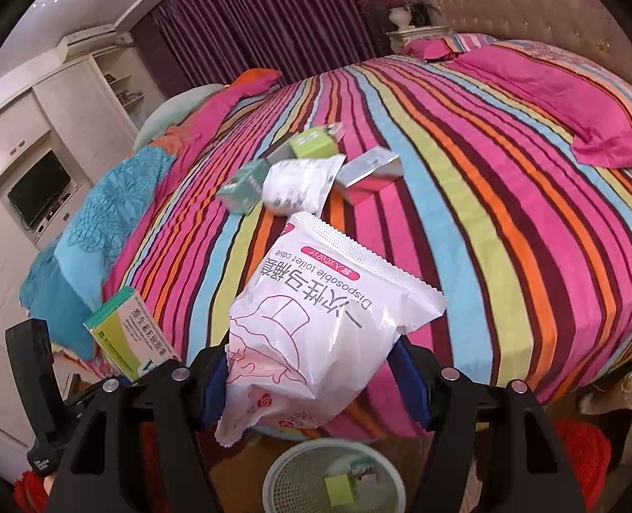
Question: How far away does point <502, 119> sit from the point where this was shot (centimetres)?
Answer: 29.9 centimetres

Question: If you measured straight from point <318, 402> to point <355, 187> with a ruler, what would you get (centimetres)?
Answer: 23.5 centimetres

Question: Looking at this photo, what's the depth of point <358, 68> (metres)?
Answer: 1.009 metres

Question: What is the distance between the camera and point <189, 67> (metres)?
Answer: 2.047 metres

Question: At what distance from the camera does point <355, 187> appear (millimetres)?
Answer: 276 millimetres

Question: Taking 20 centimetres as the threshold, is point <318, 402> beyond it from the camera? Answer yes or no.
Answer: no

